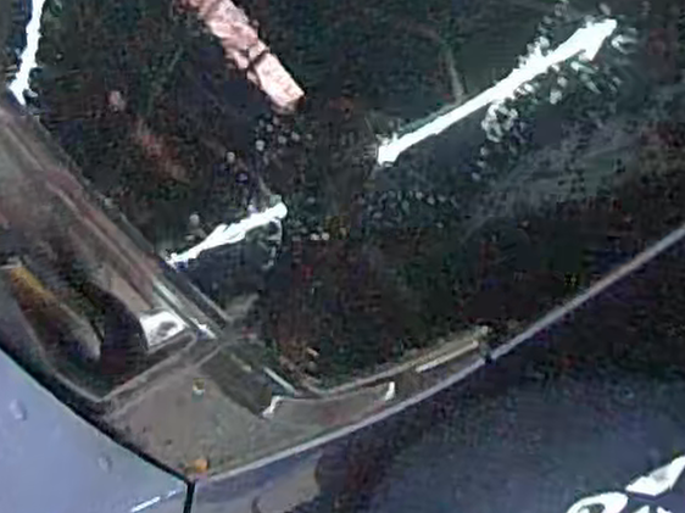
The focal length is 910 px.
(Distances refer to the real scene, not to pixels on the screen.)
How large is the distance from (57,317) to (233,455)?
0.508ft

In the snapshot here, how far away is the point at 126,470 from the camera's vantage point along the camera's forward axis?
62.2 centimetres

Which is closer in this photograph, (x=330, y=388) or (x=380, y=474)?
(x=330, y=388)

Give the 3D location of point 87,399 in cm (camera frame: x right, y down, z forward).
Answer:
(-17.6, 9.8, 61.7)

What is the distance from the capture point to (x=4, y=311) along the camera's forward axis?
619 mm

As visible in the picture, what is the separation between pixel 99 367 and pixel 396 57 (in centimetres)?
29.1

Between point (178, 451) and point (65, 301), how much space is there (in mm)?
130

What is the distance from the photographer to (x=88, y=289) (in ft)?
2.059

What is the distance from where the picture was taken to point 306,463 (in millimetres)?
661

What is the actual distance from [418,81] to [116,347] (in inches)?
10.74

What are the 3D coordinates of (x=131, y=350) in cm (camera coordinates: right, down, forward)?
(-14.6, 6.5, 62.1)

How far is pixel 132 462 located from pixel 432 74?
32.8 cm

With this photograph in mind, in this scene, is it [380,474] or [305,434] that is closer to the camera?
[305,434]

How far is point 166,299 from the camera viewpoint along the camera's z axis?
2.032 feet

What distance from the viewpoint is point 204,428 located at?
2.001ft

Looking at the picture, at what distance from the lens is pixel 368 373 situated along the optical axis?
58.7 cm

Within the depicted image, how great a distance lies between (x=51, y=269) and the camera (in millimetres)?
627

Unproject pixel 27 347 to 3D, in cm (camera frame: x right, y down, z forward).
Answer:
(-21.9, 6.4, 61.8)

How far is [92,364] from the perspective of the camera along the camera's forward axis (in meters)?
0.622

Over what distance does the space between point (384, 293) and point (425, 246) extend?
0.039 m
